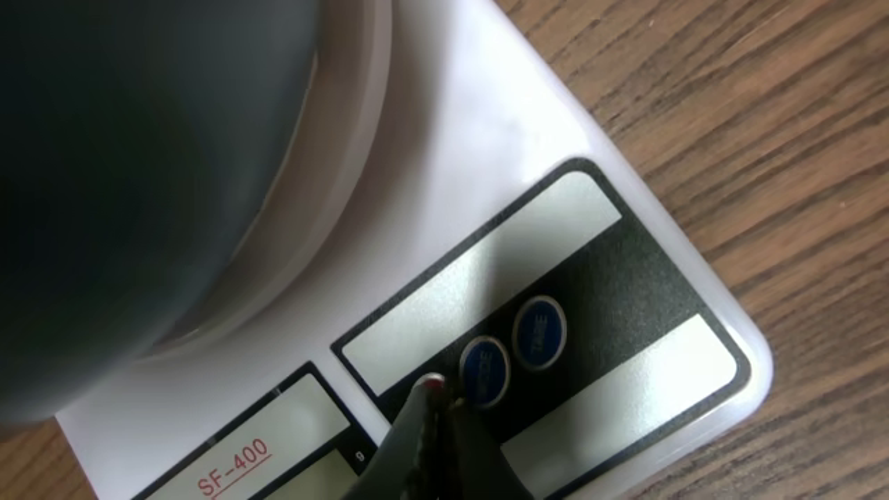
How long is the round blue TARE button at column 538, row 327 physically?
a) 2.7 centimetres
b) 1.5 centimetres
=> b
Tell me if the round blue TARE button at column 538, row 327 would slide into a 3 centimetres opening without touching the sides.
a) Yes
b) No
=> a
Work out how far the round blue TARE button at column 538, row 327 is from the camera's viewpoint.
a) 4.8 centimetres
b) 9.3 centimetres
=> b
Say how far the scale at column 504, row 214 is from the round blue TARE button at column 538, row 327.
a) 4.2 centimetres
b) 1.4 centimetres
c) 2.4 centimetres
=> c
How much distance separates the camera from the scale?
a) 6.0 centimetres
b) 3.9 centimetres
c) 14.0 centimetres
d) 9.2 centimetres
=> d
